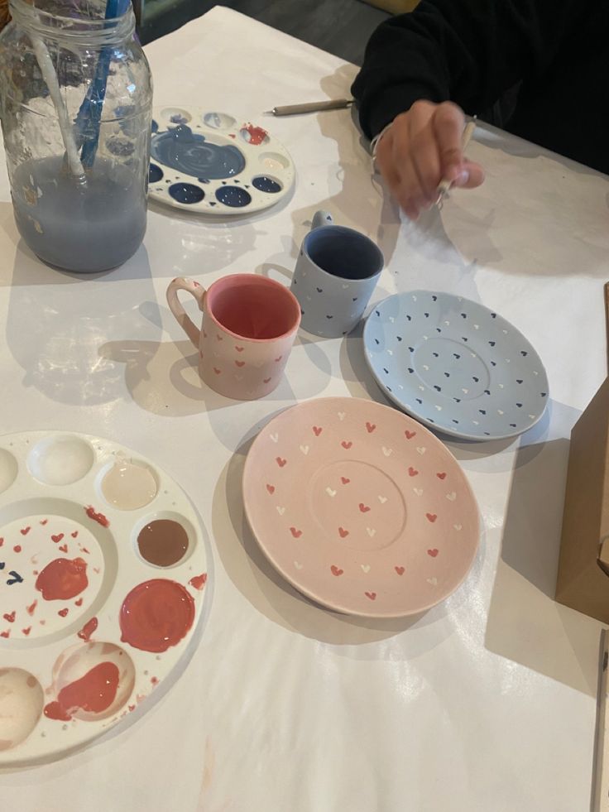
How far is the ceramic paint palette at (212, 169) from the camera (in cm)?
78.8
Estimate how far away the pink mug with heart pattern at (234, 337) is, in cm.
56.8
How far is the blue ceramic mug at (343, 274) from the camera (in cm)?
64.7
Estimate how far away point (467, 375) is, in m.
0.671
